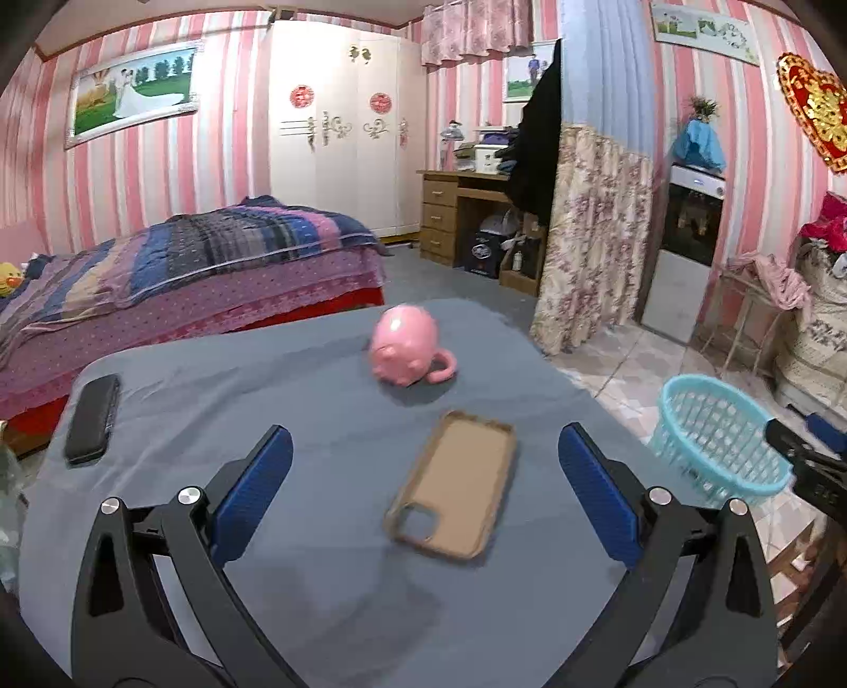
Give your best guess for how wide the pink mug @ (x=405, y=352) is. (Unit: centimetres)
My estimate is 8.3 centimetres.

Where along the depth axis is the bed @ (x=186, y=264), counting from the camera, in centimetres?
The bed @ (x=186, y=264) sits about 90.3 centimetres away.

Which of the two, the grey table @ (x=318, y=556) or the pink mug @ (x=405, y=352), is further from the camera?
The pink mug sits farther back.

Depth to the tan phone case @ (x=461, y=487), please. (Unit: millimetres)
Its depth is about 254 millimetres.

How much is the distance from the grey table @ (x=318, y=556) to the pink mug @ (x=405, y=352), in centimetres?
Best guess: 22.3 centimetres.

